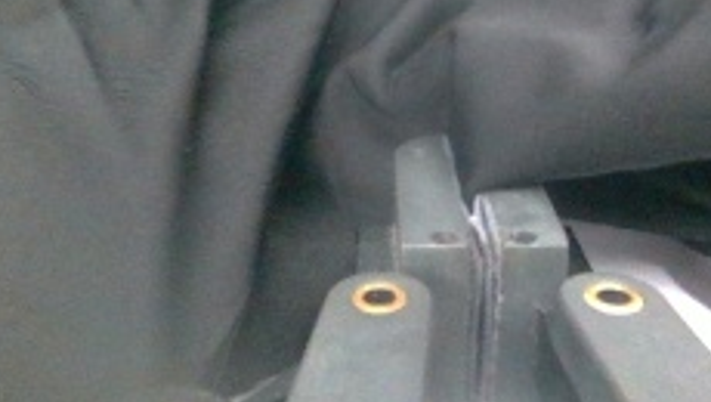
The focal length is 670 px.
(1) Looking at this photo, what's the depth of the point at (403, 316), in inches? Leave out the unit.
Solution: 2.9
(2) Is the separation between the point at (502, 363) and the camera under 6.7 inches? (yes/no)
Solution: yes
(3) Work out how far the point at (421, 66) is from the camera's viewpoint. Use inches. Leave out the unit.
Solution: 5.1
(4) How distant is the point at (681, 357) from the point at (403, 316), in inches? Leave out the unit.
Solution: 1.1
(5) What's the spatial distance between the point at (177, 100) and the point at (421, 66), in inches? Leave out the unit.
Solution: 1.9
